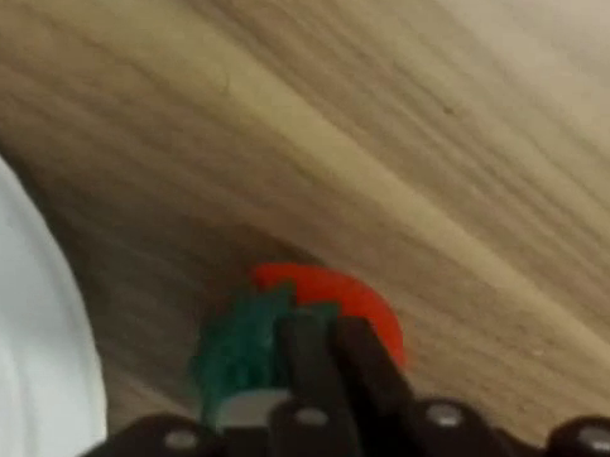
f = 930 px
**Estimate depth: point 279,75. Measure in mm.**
In this image, the depth of point 279,75 is roughly 196 mm.

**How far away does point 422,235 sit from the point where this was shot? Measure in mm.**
Relative to the camera, point 422,235 sits at a depth of 216 mm.

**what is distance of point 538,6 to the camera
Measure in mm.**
Measured from the camera, point 538,6 is 201 mm away.

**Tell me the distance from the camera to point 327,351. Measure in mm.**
Point 327,351 lies at roughly 155 mm from the camera.

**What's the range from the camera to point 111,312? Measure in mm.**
Measured from the camera, point 111,312 is 209 mm away.

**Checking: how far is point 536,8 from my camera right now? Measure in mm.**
Seen from the camera, point 536,8 lies at a depth of 201 mm.

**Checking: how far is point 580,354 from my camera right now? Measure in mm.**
The distance between the camera and point 580,354 comes out to 235 mm.

